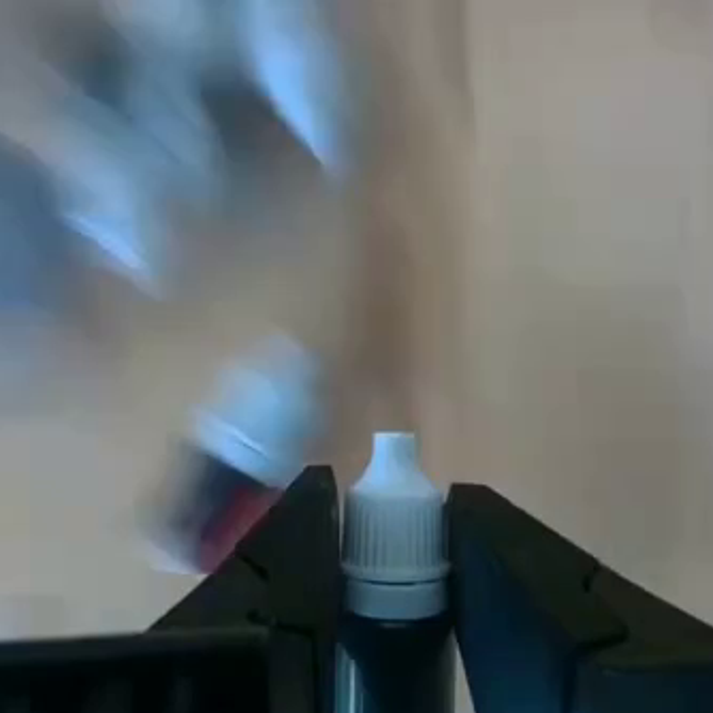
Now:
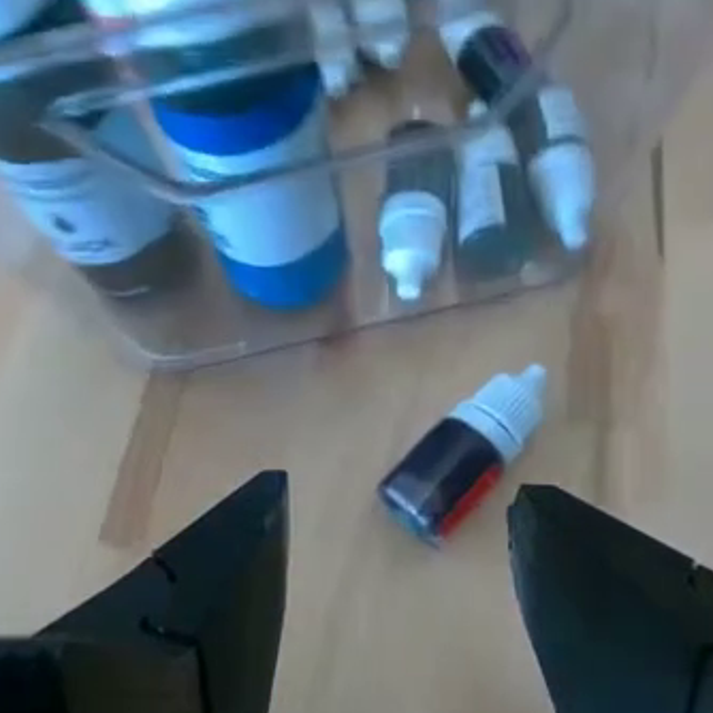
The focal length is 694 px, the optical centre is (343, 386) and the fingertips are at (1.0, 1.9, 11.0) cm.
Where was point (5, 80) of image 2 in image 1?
out of view
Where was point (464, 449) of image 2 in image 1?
[219, 490]
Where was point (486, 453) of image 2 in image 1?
[241, 490]
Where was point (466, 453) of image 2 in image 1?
[221, 494]
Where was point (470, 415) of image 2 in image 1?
[216, 443]
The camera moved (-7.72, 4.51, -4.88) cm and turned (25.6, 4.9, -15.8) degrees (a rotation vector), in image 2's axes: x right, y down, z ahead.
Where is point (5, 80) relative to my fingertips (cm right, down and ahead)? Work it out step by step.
Match in image 1: out of view, so can't triangulate
Estimated depth: about 12.0 cm
Right of the camera = (x - centre x) * depth / focal length = (5 - 343) * 12.0 / 694 = -5.8 cm
Down from the camera = (y - centre y) * depth / focal length = (80 - 386) * 12.0 / 694 = -5.3 cm
Offset = (right, down, depth) - fingertips = (-5.8, -5.3, 12.0) - (1.0, 1.9, 11.0) = (-6.8, -7.2, 1.0) cm
If I closed now, would that point be between the fingertips? no
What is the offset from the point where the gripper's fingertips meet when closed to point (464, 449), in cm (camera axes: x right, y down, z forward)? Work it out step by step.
Match in image 1: (219, 490)
Lens distortion: small
Corrected for the turn = (219, 490) rotated by (-25.6, -4.9, 15.8) degrees = (50, 799)
Parallax in x = 50 - 464 = -414 px
Pixels from centre = 50 - 343 = -293 px
Depth = (focal length * move right - pixels from centre * move ahead) / parallax = (694 * (-7.72) - (-293) * (-4.88)) / (-414) = (-5357.68 - 1429.84) / (-414) = -6787.52 / (-414) = 16.4 cm
Right of the camera = (x - centre x) * depth / focal length = (464 - 343) * 16.4 / 694 = 2.9 cm
Down from the camera = (y - centre y) * depth / focal length = (449 - 386) * 16.4 / 694 = 1.5 cm
Offset = (right, down, depth) - fingertips = (2.9, 1.5, 16.4) - (1.0, 1.9, 11.0) = (1.9, -0.4, 5.4) cm
If I closed now, would that point be between the fingertips? no
